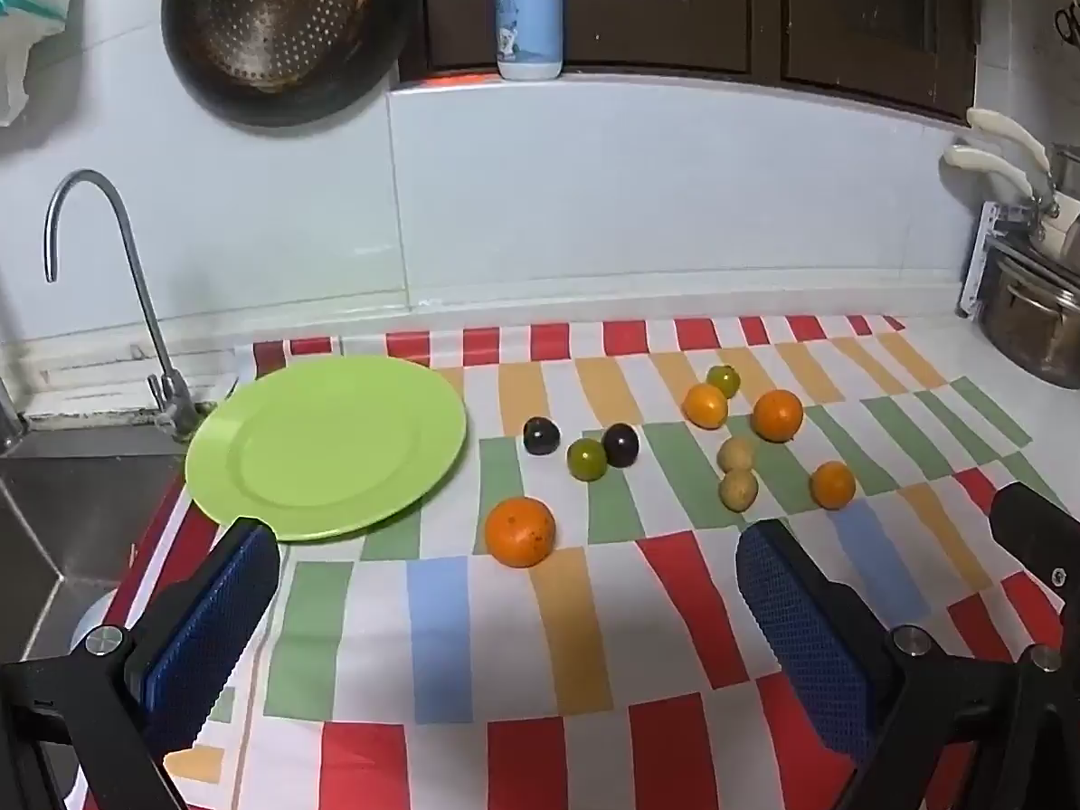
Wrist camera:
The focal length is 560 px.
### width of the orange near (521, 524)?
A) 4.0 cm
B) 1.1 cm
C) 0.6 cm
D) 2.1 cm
A)

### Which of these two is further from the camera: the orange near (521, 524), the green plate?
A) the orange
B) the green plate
B)

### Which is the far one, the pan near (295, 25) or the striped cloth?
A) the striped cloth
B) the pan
B)

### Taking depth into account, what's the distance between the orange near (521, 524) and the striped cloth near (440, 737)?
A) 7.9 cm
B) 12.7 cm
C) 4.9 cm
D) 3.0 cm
B)

